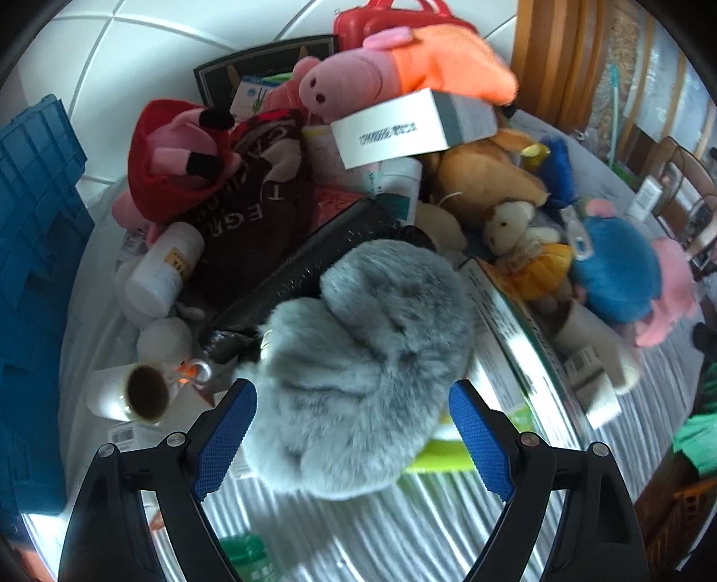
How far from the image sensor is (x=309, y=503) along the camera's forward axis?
15.2 centimetres

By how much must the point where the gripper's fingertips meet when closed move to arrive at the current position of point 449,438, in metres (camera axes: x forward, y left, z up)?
(0.013, -0.057, -0.044)

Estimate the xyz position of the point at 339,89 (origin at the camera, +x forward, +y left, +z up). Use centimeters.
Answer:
(14.7, 1.0, 15.0)

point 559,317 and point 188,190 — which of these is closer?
point 188,190

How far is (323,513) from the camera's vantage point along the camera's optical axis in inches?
5.82

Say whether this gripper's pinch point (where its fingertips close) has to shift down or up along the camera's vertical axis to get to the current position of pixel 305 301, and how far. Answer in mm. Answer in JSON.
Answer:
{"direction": "up", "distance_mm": 37}

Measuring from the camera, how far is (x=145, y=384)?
0.496 feet

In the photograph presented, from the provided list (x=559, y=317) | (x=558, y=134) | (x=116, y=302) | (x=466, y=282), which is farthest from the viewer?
(x=558, y=134)

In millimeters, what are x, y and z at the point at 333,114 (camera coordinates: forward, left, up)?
(167, 15, 141)

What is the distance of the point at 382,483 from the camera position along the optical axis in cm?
11.6

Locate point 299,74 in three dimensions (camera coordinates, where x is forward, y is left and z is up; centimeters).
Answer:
(18.1, 4.9, 21.1)

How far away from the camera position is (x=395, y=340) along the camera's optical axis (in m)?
0.11

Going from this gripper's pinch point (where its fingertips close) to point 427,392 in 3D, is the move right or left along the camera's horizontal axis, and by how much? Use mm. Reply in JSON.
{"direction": "right", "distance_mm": 32}

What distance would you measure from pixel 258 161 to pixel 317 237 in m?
0.10

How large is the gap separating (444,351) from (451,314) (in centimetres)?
1.7

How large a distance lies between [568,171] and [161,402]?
493 millimetres

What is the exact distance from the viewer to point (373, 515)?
146mm

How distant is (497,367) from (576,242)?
0.14 m

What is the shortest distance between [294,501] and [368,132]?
0.24 metres

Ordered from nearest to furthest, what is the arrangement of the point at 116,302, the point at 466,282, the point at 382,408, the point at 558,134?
the point at 382,408, the point at 466,282, the point at 116,302, the point at 558,134

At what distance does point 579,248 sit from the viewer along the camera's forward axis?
16.3cm

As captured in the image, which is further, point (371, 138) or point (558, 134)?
point (558, 134)

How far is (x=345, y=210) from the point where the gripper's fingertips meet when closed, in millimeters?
104

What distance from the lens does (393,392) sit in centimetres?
11.0

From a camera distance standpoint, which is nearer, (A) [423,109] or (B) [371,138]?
(A) [423,109]

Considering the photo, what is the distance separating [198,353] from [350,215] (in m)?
0.17

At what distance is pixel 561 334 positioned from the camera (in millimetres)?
173
